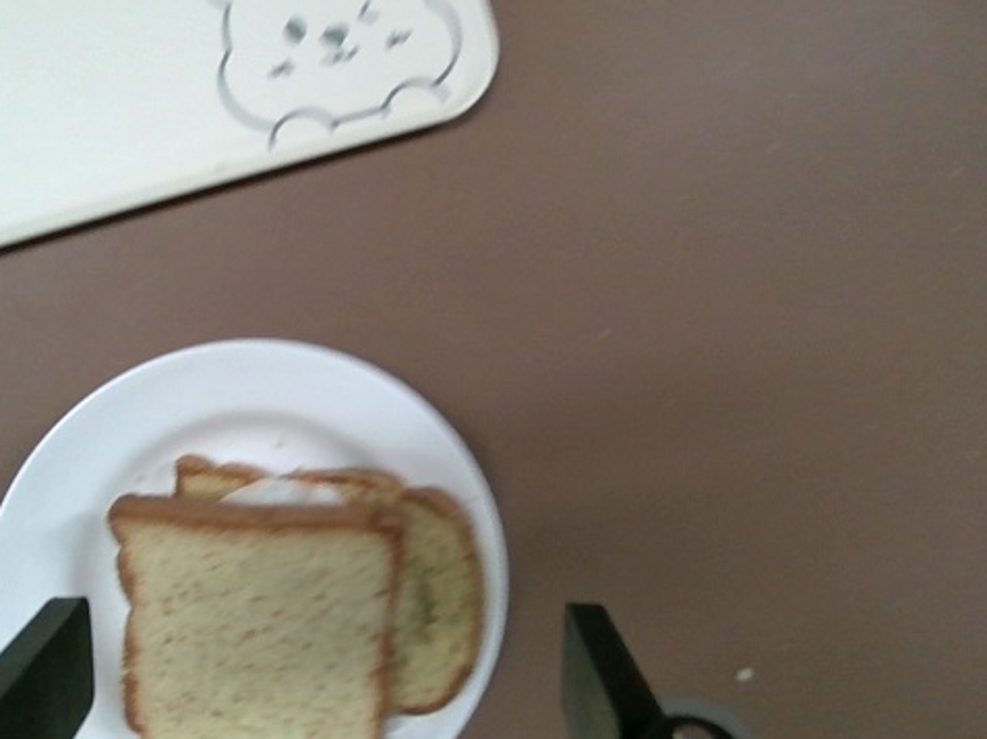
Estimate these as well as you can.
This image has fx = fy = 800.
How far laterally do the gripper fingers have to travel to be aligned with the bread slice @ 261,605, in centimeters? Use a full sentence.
The side-to-side move that centers the gripper on the bread slice @ 261,605 is 3.7 centimeters left.
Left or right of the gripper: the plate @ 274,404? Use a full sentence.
To reach the plate @ 274,404, the hand has to go left.
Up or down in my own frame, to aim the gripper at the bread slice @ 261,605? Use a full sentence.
For pointing at the bread slice @ 261,605, the required vertical shift in gripper coordinates is down.
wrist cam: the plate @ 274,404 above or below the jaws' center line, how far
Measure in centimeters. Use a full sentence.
In the wrist view, the vertical jog that puts the tool tip in line with the plate @ 274,404 is 0.4 centimeters up.
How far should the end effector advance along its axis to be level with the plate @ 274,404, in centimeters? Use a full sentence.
In the pointing direction, the distance still to close between the jaws and the plate @ 274,404 is 19.8 centimeters.
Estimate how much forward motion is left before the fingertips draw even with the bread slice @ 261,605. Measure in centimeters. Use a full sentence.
The approach-axis offset between the TCP and the bread slice @ 261,605 is 14.2 centimeters.
